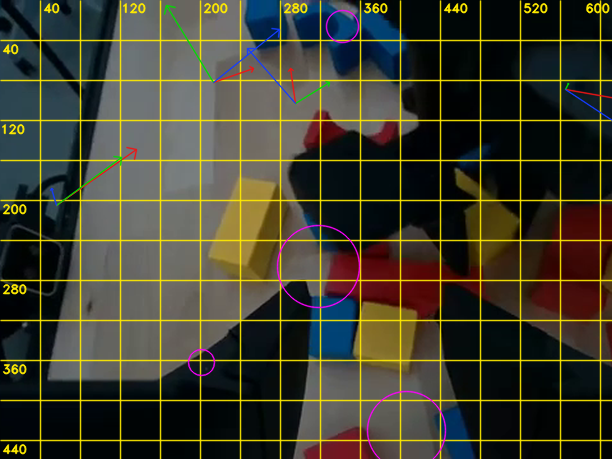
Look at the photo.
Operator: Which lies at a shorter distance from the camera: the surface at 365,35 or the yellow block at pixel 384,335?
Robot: yellow block at pixel 384,335
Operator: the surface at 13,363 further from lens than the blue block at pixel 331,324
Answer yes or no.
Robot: yes
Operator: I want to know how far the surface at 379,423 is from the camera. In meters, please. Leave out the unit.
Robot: 0.225
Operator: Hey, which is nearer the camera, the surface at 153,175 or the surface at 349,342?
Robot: surface at 349,342
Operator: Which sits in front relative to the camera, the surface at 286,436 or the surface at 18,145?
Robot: surface at 286,436
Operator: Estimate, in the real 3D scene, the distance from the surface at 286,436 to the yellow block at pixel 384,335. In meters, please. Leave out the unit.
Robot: 0.143
